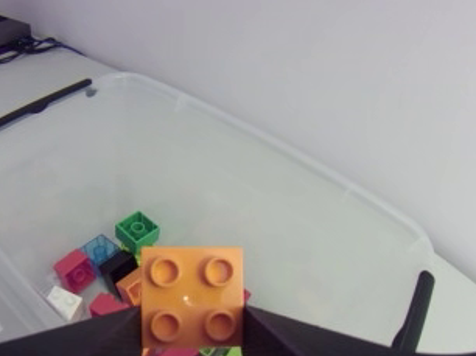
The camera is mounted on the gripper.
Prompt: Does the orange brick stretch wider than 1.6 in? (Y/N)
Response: N.

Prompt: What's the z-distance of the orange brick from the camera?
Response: Roughly 4.0 in.

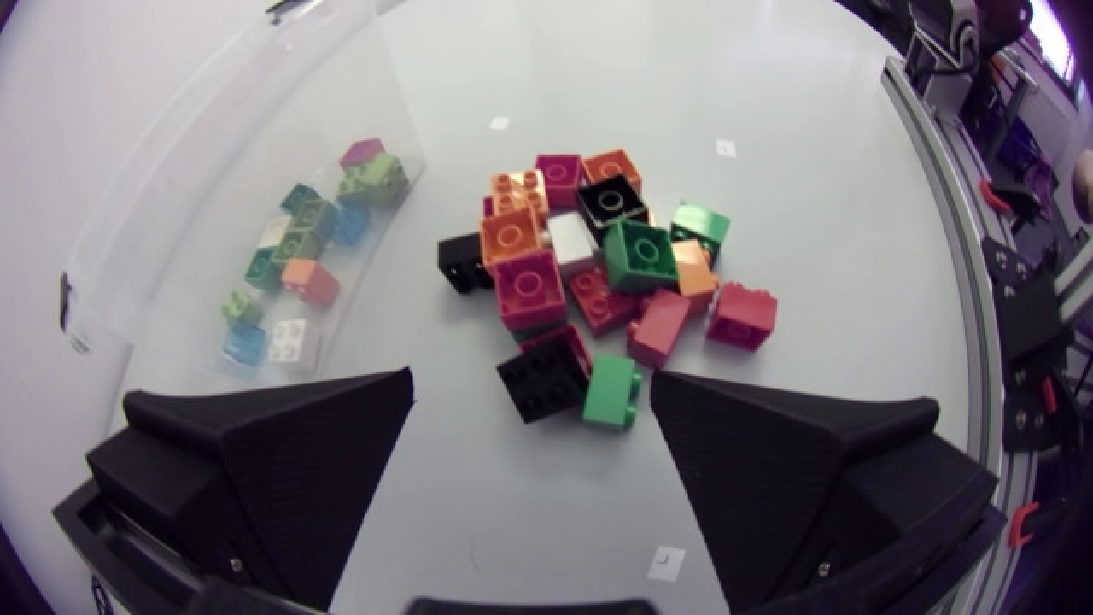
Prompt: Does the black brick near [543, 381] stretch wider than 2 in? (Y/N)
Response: N.

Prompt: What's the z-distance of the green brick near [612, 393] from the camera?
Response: Roughly 6.6 in.

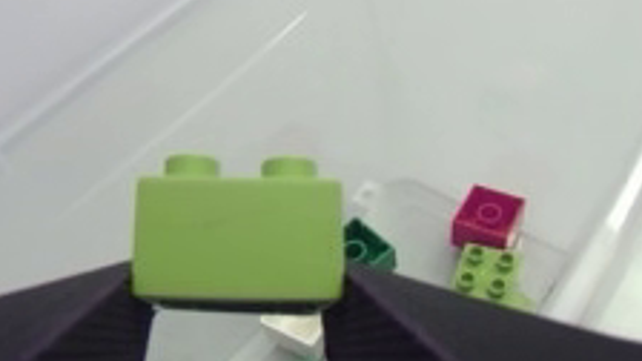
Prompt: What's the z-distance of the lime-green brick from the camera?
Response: Roughly 3.6 in.

